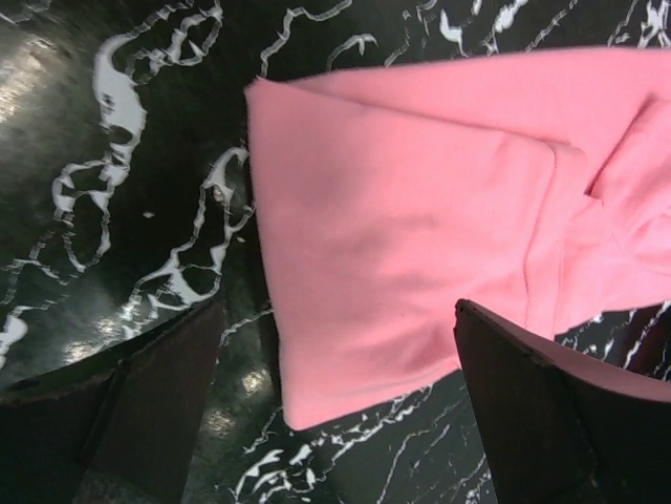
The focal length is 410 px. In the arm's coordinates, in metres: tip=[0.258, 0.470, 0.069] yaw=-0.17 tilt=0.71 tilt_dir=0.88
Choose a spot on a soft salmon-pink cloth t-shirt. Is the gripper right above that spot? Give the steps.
Soft salmon-pink cloth t-shirt: at (501, 183)
Where the gripper would land: (304, 281)
Offset right in the image ≈ 0.113 m
Offset up in the image ≈ 0.037 m
Image right, in the arm's axes = (cos(yaw), sin(yaw)) = (cos(-0.17), sin(-0.17)) = (0.986, -0.169)
Image up, in the arm's axes = (-sin(yaw), cos(yaw)) = (0.169, 0.986)
Move = offset right × image right + offset up × image up = 0.113 × (0.986, -0.169) + 0.037 × (0.169, 0.986) = (0.118, 0.017) m
New position = tip + move = (0.258, 0.470) + (0.118, 0.017) = (0.376, 0.487) m
Length of the move = √(0.118² + 0.017²) = 0.119 m
Lined up (within 0.02 m)? 0.119 ≥ 0.02, so no
